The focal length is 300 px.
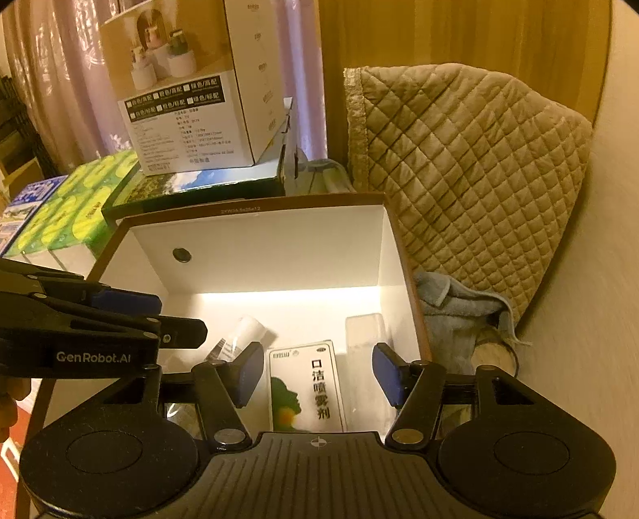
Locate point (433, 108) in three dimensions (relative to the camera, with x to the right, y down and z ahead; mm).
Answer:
(151, -204, 351)

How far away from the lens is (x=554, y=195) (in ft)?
1.250

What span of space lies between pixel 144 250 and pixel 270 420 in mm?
208

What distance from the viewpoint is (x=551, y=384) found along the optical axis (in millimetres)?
495

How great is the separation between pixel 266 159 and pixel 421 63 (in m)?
0.277

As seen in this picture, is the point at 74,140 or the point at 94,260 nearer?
the point at 94,260

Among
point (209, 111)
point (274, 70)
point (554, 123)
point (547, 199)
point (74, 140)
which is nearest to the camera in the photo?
point (209, 111)

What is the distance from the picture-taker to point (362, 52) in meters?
0.345

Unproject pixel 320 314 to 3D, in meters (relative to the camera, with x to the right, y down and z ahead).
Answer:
(0.001, 0.054, 0.297)

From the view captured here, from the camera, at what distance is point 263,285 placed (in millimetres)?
313

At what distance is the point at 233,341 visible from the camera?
0.253 metres

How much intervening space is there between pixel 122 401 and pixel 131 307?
0.141m

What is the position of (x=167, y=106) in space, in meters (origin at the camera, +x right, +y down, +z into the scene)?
(-0.136, -0.139, 0.224)

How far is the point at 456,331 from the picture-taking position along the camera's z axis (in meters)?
0.518

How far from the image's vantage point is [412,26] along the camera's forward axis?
0.310 m

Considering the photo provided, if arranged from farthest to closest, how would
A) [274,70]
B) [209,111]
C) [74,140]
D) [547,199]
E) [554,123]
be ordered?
1. [74,140]
2. [547,199]
3. [554,123]
4. [274,70]
5. [209,111]

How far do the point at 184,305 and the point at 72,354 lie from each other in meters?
0.245

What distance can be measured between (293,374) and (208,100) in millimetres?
236

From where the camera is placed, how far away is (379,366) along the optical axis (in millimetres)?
120

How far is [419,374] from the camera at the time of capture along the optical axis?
0.303 ft

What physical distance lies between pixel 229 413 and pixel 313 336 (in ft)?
0.725

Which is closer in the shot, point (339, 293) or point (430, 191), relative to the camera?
point (339, 293)

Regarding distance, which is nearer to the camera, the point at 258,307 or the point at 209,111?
the point at 209,111
